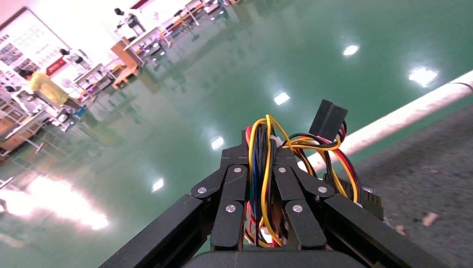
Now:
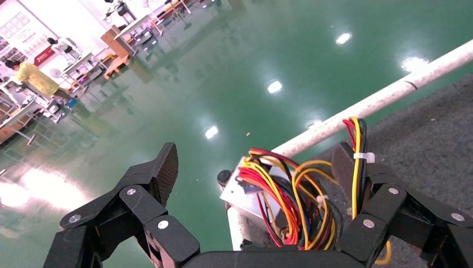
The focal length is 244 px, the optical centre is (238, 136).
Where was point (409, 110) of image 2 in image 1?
[459, 116]
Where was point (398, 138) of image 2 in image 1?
[450, 147]
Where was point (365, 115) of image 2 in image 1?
[412, 120]
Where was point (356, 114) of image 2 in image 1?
[402, 120]
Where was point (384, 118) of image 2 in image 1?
[428, 124]
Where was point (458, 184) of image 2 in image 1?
out of view
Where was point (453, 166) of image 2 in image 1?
out of view
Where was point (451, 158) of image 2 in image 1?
out of view
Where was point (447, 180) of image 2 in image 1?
out of view
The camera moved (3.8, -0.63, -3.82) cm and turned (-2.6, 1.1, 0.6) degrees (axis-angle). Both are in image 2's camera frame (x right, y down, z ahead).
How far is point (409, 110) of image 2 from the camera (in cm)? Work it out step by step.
Match in image 1: (459, 116)
Lens distortion: small
With the camera's turn undone = (459, 116) rotated by (2.6, -1.1, -0.6) degrees = (451, 103)
Shift in x = 451 − 409 = 42 px
Pixels from centre = 451 − 238 = 213 px
Depth = (focal length × move right − pixels from centre × move ahead) ÷ shift = (244 × 3.8 − 213 × (-3.82)) ÷ 42 = (927.2 − (-813.66)) ÷ 42 = 1740.86 ÷ 42 = 41.4 cm
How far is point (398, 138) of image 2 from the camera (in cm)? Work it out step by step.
Match in image 1: (450, 147)
Lens distortion: small
With the camera's turn undone = (450, 147) rotated by (2.6, -1.1, -0.6) degrees = (442, 134)
Shift in x = 442 − 398 = 44 px
Pixels from centre = 442 − 238 = 204 px
Depth = (focal length × move right − pixels from centre × move ahead) ÷ shift = (244 × 3.8 − 204 × (-3.82)) ÷ 44 = (927.2 − (-779.28)) ÷ 44 = 1706.48 ÷ 44 = 38.8 cm
